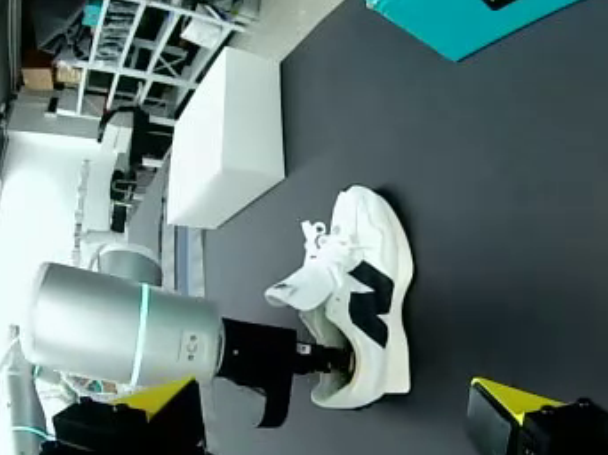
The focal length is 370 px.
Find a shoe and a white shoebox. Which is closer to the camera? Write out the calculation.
Shoe: pixel (351, 283), depth ≈ 44.4 cm
White shoebox: pixel (228, 157), depth ≈ 64.8 cm
Compare the depths: 44.4 < 64.8
Closer to the camera: shoe
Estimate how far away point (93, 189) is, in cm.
384.3
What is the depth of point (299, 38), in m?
2.30
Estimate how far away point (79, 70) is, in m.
3.29
